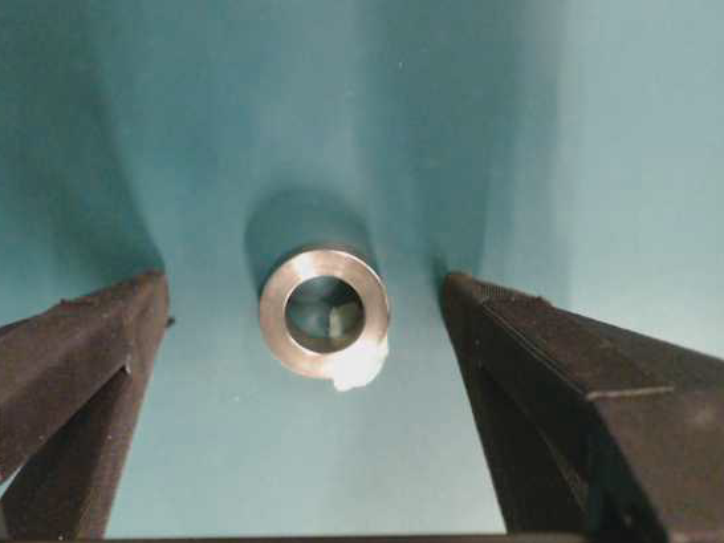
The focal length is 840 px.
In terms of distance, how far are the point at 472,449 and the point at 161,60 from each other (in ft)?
0.315

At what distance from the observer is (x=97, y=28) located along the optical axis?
0.145 meters

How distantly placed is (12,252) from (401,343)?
0.074 m

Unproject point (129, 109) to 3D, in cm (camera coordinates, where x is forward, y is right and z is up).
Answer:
(14.8, -4.1, 2.9)

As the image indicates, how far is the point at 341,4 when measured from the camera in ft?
0.480

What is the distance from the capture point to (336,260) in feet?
0.502

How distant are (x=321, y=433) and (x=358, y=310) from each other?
2.6 cm

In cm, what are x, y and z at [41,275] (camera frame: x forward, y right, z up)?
(15.4, -5.9, -0.1)

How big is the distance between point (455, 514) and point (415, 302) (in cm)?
4.7

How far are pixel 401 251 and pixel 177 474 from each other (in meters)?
0.062

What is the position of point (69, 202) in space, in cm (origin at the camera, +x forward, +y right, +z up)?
(15.1, -5.3, 1.3)

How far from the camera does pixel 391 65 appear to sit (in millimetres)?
149

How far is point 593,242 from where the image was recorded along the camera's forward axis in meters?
0.158

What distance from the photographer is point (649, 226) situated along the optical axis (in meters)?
0.158

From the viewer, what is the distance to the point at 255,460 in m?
0.165

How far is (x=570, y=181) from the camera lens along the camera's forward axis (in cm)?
15.5

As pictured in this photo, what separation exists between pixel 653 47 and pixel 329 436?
0.093 meters

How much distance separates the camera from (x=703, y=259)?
16.0 cm
